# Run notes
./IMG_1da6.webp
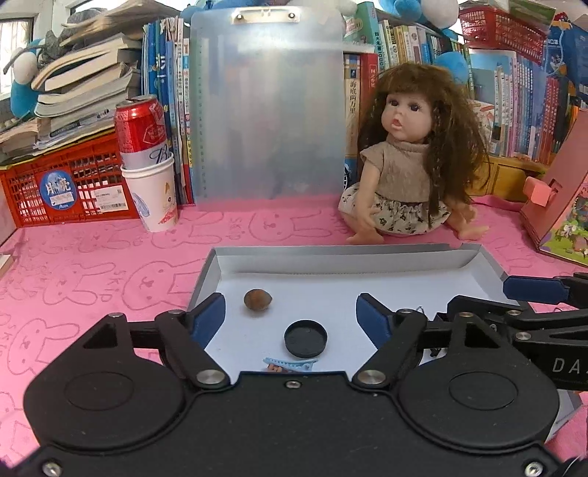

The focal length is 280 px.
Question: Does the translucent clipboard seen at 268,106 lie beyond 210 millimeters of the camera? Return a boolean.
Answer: True

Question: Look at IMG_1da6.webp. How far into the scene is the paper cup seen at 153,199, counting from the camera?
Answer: 323 millimeters

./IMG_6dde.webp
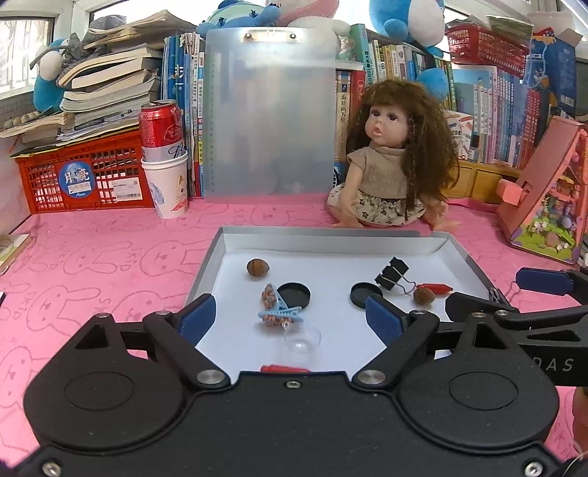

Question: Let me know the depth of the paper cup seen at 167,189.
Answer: 381 millimeters

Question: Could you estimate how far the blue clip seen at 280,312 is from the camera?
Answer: 229 millimeters

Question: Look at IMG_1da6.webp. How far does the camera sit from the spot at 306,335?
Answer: 206 millimeters

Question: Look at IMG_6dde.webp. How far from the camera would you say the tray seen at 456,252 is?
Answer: 304 millimeters

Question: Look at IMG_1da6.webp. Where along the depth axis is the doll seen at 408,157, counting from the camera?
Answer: 315 millimeters

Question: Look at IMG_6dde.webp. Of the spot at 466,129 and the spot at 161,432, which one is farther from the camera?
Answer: The spot at 466,129

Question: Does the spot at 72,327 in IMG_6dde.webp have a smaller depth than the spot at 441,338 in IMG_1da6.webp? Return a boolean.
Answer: False

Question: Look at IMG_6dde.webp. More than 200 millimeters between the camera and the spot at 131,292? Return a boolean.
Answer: True

